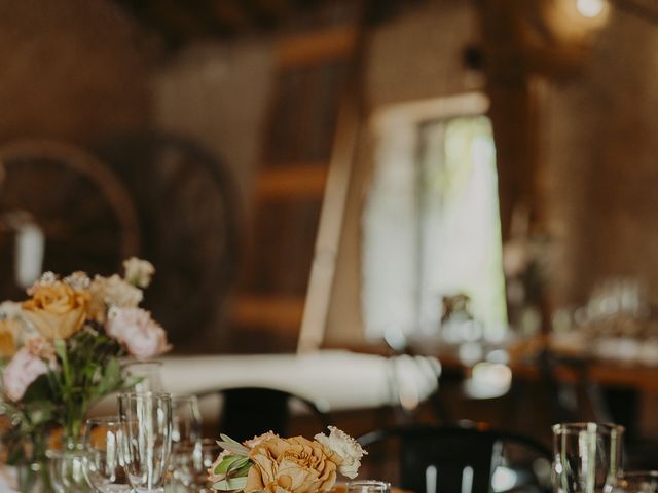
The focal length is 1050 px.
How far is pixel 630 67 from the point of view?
6.53 m

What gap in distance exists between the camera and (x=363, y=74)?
7.93m

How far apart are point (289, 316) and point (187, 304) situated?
1.47 metres

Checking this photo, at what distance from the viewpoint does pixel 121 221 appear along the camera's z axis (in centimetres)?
912

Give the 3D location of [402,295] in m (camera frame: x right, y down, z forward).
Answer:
(0.54, 0.36, 7.73)

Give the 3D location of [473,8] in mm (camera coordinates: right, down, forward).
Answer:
(995, -1640, 7219)

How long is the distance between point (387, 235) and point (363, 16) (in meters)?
1.68

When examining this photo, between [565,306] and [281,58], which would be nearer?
[565,306]

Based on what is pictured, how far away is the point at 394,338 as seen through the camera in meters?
4.48

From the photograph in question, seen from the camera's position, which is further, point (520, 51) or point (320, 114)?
point (320, 114)

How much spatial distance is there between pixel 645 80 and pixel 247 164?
12.4ft

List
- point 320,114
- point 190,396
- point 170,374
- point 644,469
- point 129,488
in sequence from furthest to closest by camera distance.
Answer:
point 320,114 > point 170,374 > point 644,469 > point 190,396 > point 129,488

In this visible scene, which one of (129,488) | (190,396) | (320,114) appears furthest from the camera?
(320,114)

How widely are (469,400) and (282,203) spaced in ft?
8.21

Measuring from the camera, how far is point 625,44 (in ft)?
21.5

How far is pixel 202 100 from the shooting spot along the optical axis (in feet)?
31.5

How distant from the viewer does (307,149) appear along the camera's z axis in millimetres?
8180

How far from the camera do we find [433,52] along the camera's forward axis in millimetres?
7566

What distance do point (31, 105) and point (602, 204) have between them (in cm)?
498

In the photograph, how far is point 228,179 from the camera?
913 centimetres

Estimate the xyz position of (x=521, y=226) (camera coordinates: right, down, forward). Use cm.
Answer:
(124, -13, 673)

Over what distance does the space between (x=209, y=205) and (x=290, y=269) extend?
1465mm

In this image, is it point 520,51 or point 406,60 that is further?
point 406,60
